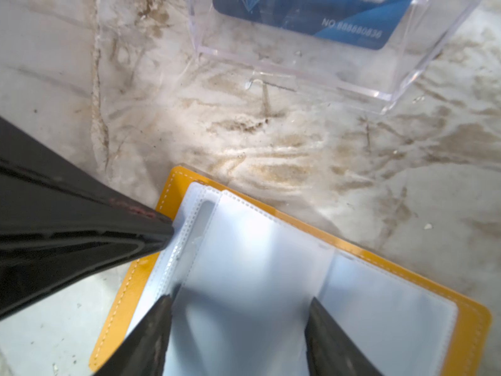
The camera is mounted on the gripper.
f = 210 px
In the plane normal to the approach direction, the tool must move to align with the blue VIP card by 5.6cm to the right and 10.6cm up.
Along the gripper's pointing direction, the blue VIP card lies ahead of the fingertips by 5.3cm.
